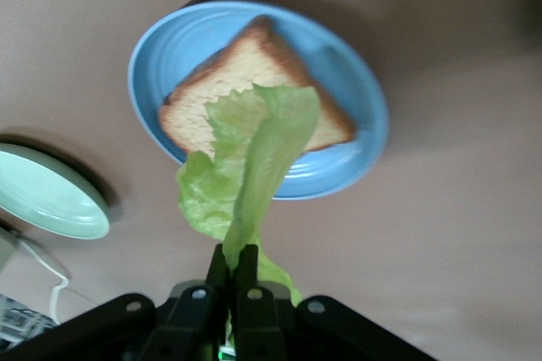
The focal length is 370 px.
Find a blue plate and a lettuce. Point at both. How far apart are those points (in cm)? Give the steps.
Blue plate: pixel (188, 35), depth ≈ 25.7 cm
Lettuce: pixel (263, 126), depth ≈ 15.6 cm
Offset across the image ≈ 8.3 cm
Depth offset = 25.7 - 15.6 = 10.1 cm
Distance = √(offset across the image² + depth offset²) = √(8.3² + 10.1²) = 13.1 cm
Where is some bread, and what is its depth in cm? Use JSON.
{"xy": [258, 58], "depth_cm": 24.7}
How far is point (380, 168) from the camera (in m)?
0.329
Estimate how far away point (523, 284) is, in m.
0.403
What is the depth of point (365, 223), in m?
0.392
